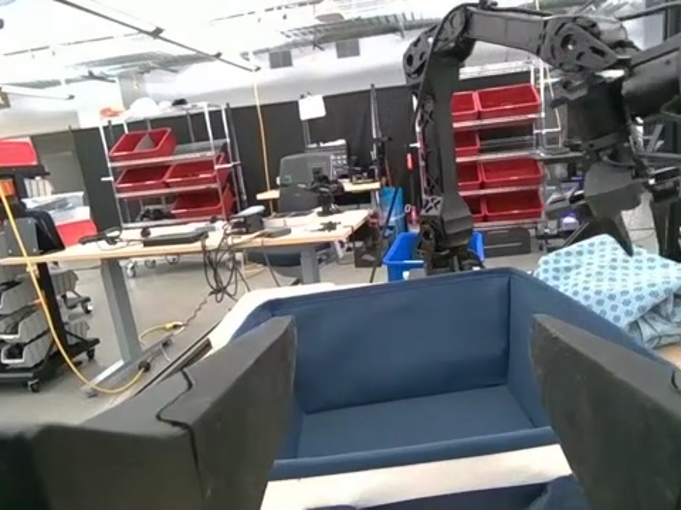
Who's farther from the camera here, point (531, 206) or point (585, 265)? Point (531, 206) is further.
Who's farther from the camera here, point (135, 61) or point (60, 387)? Point (135, 61) is further.
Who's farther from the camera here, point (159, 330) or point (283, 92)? Point (283, 92) is further.
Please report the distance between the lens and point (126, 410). Depth: 0.2 feet.
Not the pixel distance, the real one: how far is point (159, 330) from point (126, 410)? Estimated: 11.2 feet.
